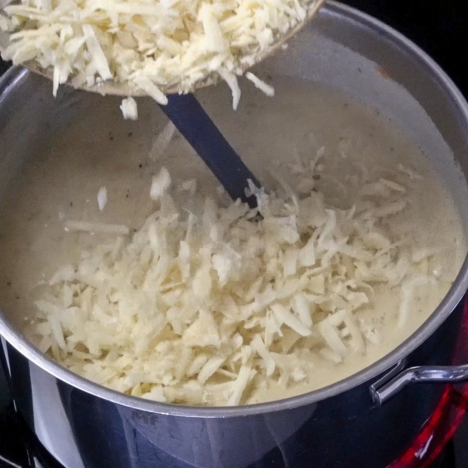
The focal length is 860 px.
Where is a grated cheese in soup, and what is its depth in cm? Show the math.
Pixel: (229, 291)
Endpoints: (40, 341), (422, 255)
Size in the image = √((422 − 40)² + (341 − 255)²) = 392 px
Real size ≈ 16.5 cm
Depth = focal length × real size / size in the image = 860 × 16.5 / 392 = 36.2 cm
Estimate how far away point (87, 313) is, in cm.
35.8
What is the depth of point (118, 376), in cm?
33.7
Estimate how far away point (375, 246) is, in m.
0.377
